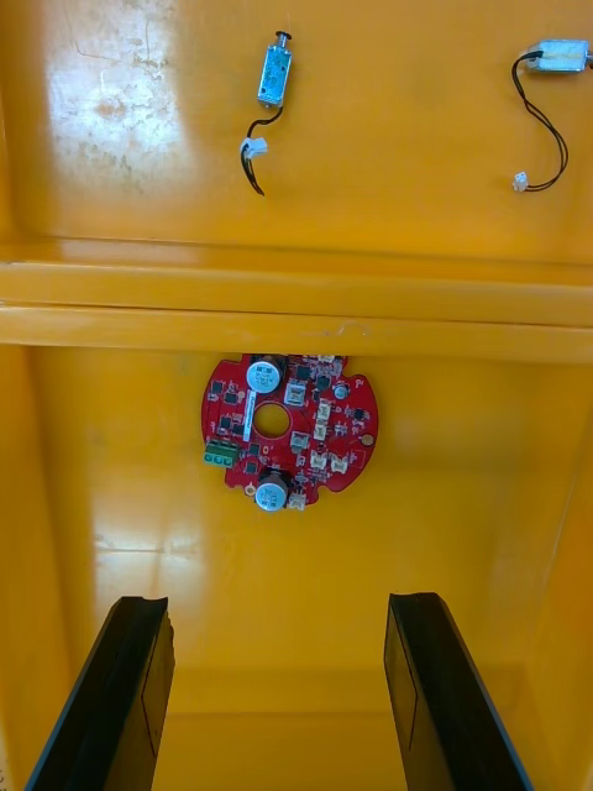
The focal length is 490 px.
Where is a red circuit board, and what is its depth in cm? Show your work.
Location: (351, 429)
Opposite edges: (203, 431), (377, 431)
Span in pixels = 377 − 203 = 174 px
True span ≈ 8.9 cm
Distance from the camera = focal length × true span ÷ span in pixels = 490 × 8.9 ÷ 174 = 25.1 cm
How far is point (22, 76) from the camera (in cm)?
20.3
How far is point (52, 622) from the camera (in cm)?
27.5
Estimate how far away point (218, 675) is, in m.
0.313
